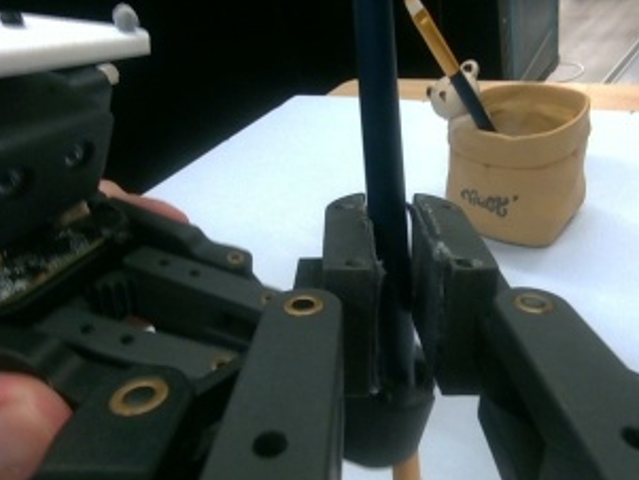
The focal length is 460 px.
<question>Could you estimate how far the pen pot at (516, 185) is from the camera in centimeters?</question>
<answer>25.5</answer>
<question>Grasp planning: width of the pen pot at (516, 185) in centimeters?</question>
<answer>7.3</answer>
